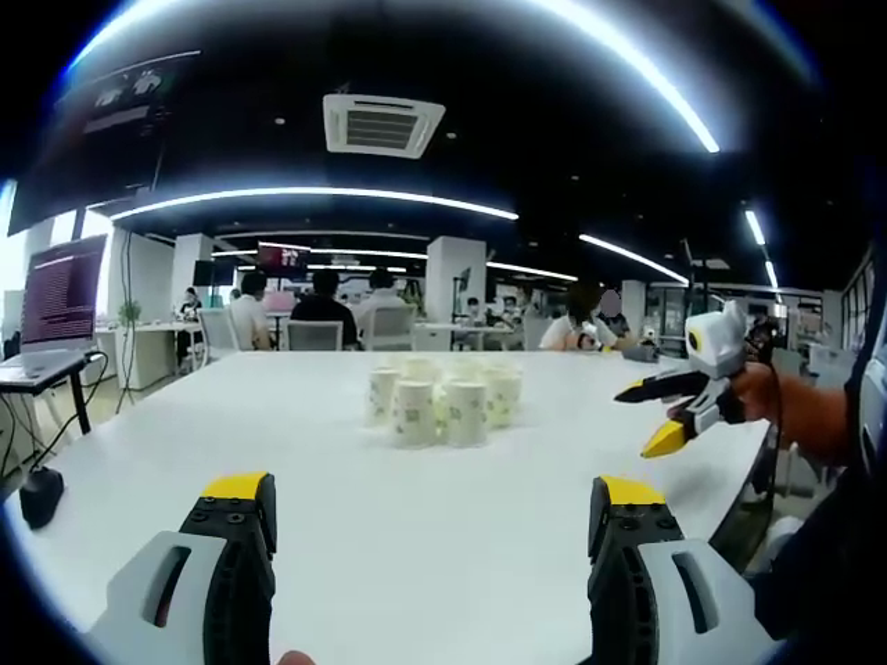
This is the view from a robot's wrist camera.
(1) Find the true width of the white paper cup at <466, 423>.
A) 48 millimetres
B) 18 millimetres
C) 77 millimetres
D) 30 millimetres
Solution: A
